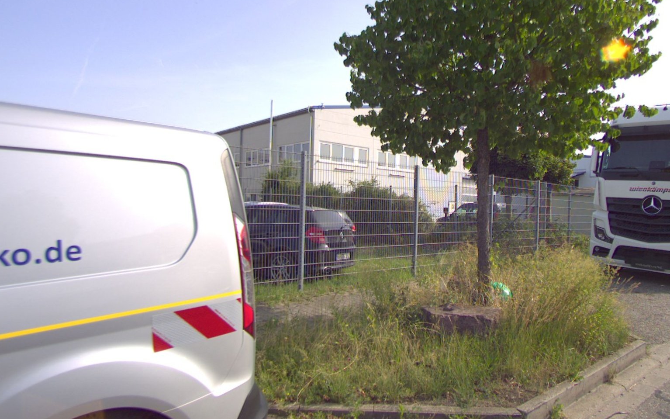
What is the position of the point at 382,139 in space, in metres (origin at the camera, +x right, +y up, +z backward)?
(0.65, 0.91, -5.80)

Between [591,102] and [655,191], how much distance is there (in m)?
6.17

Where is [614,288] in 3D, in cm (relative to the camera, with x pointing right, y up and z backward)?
(508, -138, -756)

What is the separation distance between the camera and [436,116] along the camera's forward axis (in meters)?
4.66

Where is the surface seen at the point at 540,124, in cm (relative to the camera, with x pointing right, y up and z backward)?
(197, 78, -404)

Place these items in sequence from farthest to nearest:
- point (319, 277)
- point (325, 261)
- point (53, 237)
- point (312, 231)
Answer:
point (319, 277)
point (325, 261)
point (312, 231)
point (53, 237)

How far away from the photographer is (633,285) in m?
7.97

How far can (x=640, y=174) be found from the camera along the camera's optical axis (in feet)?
28.3

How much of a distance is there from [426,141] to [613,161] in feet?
22.8

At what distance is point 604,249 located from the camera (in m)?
9.30

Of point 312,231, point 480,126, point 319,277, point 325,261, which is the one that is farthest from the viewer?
point 319,277

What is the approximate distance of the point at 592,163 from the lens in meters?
9.84

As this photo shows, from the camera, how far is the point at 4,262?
4.90 feet

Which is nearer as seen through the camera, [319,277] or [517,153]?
[517,153]

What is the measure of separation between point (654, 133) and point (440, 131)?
627cm

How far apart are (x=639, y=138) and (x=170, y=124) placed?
32.5 feet

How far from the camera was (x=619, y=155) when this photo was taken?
30.2 feet

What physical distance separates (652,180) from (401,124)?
675 centimetres

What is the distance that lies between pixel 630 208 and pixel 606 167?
42.0 inches

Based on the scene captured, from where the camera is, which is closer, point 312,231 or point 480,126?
point 480,126

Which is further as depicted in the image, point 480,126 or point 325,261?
point 325,261

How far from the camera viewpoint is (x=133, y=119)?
213 centimetres

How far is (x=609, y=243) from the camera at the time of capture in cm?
908
